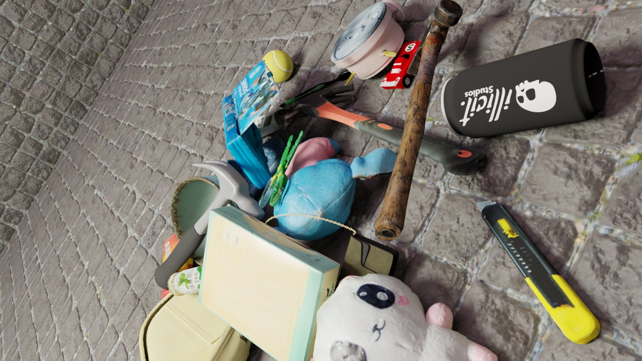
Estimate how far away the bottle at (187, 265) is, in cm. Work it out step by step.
Edge pixels: (171, 234), (169, 293)
Physical size parallel to the image plane ≈ 11.0 cm
Size in the image = sqrt((171 - 169)^2 + (293 - 234)^2) = 59 px
Focal length ≈ 460 px
Distance from the camera = focal length * physical size / size in the image = 460 * 11.0 / 59 = 85.8 cm
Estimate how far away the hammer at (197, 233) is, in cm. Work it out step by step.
Edge pixels: (154, 279), (256, 202)
Physical size parallel to the image plane ≈ 20.2 cm
Size in the image = sqrt((256 - 154)^2 + (279 - 202)^2) = 128 px
Distance from the camera = focal length * physical size / size in the image = 460 * 20.2 / 128 = 72.6 cm
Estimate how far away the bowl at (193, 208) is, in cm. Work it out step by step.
Edge pixels: (215, 176), (195, 264)
Physical size parallel to the image plane ≈ 15.1 cm
Size in the image = sqrt((215 - 195)^2 + (264 - 176)^2) = 90 px
Distance from the camera = focal length * physical size / size in the image = 460 * 15.1 / 90 = 77.2 cm
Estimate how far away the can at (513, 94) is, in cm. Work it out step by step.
Edge pixels: (443, 116), (604, 73)
Physical size parallel to the image plane ≈ 17.7 cm
Size in the image = sqrt((604 - 443)^2 + (116 - 73)^2) = 167 px
Distance from the camera = focal length * physical size / size in the image = 460 * 17.7 / 167 = 48.8 cm
